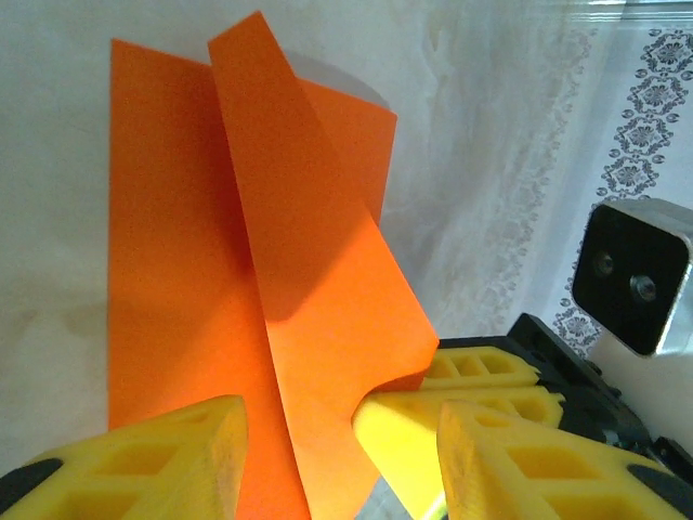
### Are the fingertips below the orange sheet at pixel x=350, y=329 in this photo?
Yes.

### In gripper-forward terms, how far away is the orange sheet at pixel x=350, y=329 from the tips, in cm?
2.7 centimetres in the pointing direction.

